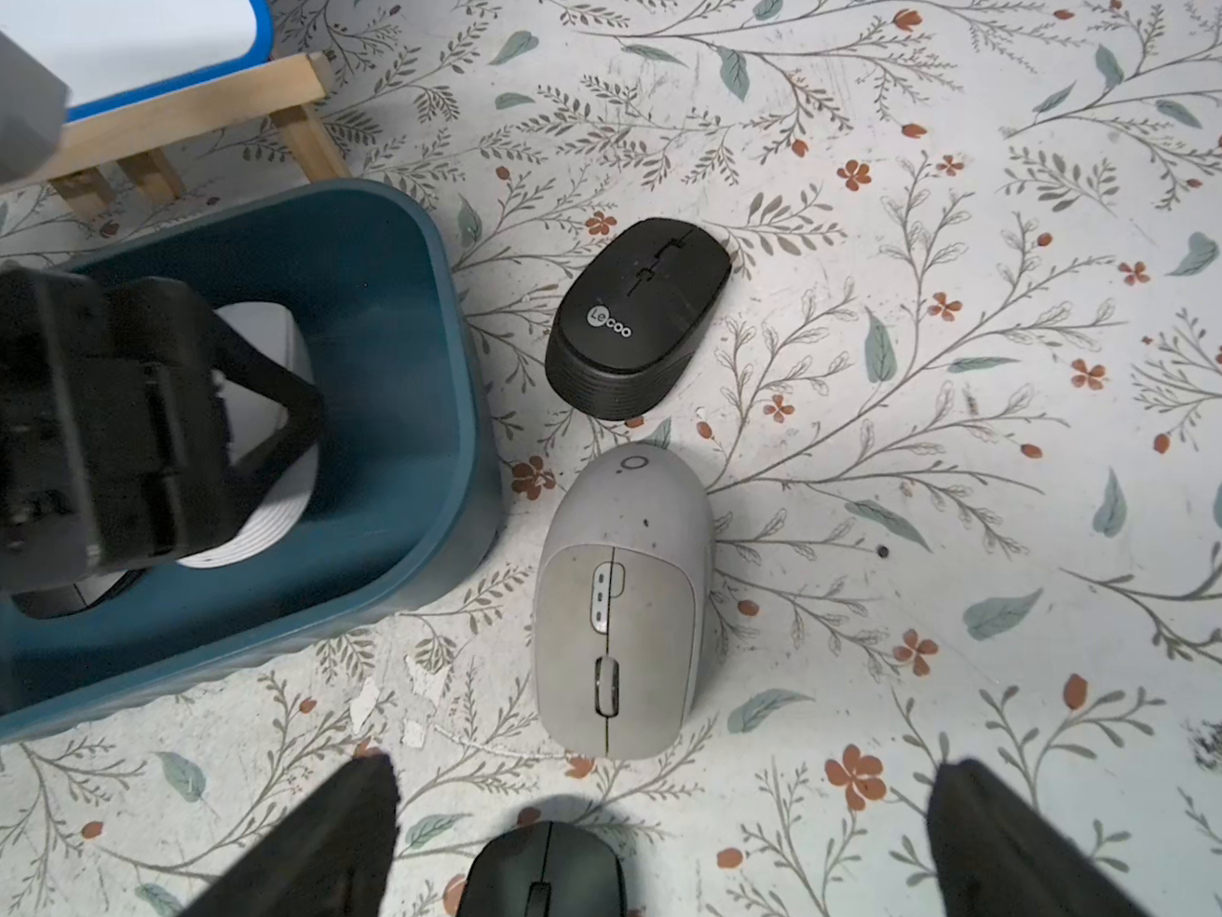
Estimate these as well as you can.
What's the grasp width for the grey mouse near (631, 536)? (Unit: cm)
5.9 centimetres
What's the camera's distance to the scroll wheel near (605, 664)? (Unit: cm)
21.0 centimetres
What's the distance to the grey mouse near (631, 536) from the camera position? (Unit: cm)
21.7 centimetres
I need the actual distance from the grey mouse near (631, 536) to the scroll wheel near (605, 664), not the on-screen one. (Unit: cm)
4.1 centimetres
